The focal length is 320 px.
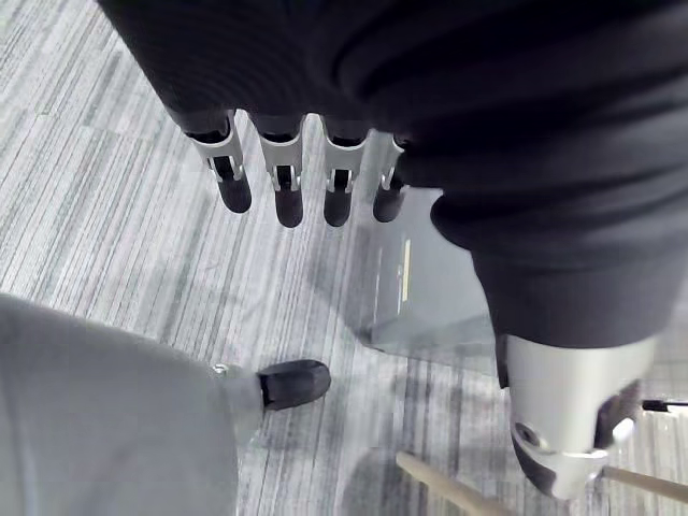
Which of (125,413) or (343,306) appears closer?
(125,413)

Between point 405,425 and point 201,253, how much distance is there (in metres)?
0.45

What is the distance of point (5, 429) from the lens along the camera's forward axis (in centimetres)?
10.6

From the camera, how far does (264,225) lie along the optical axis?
0.59 meters

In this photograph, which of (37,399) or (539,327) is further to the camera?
(37,399)

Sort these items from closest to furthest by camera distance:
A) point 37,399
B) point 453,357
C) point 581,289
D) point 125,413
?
point 581,289
point 37,399
point 125,413
point 453,357

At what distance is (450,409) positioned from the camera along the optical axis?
21.80 inches

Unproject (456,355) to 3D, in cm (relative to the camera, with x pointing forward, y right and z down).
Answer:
(49.9, 16.0, 13.3)

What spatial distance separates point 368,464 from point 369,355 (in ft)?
0.54

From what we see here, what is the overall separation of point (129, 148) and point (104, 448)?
24.28 inches

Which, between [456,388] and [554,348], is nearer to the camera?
[554,348]

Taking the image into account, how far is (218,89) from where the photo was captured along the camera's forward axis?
0.07 metres

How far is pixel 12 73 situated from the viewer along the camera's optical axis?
592 mm

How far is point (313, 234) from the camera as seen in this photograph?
59.9 centimetres

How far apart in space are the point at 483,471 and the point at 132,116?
878 millimetres

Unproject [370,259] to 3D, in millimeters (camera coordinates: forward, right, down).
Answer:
(604, 34, -16)

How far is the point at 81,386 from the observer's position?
0.14 meters

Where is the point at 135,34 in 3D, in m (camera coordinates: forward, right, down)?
(0.061, -0.041, -0.044)

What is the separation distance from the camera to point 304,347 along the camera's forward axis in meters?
0.54

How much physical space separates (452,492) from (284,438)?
0.813 feet

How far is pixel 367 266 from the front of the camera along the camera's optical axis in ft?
1.97

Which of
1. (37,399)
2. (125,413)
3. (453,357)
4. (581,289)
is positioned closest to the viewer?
(581,289)

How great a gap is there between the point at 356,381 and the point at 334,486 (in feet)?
0.50
